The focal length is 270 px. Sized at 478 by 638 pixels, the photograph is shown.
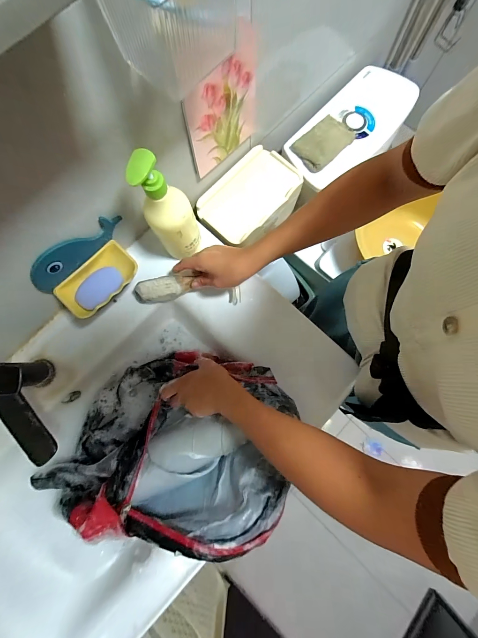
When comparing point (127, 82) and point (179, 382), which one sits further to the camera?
point (179, 382)

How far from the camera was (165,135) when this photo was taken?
406mm

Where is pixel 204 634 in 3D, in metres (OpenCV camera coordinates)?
(-0.098, 0.893, 0.766)

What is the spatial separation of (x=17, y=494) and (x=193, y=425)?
0.366 metres

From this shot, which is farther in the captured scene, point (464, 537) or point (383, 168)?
point (383, 168)

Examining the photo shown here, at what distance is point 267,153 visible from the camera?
1.948 ft

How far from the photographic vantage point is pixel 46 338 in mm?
483

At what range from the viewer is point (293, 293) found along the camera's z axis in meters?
1.040

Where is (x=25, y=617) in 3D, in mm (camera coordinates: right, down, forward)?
(-353, 492, 446)

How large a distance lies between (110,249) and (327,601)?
5.368 ft

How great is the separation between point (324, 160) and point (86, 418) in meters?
0.742

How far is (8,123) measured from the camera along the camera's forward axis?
264 millimetres

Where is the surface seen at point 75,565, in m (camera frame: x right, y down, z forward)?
(-0.296, 0.448, 0.490)

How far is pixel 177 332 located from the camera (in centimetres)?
55.8

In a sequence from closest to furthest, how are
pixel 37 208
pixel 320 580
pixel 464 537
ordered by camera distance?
pixel 464 537 → pixel 37 208 → pixel 320 580

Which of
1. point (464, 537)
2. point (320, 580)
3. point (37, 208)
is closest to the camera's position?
point (464, 537)

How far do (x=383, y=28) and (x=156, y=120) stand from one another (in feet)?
2.714

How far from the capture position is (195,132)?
429mm

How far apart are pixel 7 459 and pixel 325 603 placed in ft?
4.647

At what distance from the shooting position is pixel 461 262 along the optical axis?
20.6 cm

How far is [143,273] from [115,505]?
14.83 inches

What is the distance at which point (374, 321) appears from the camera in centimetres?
38.6

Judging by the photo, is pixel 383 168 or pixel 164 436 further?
pixel 164 436
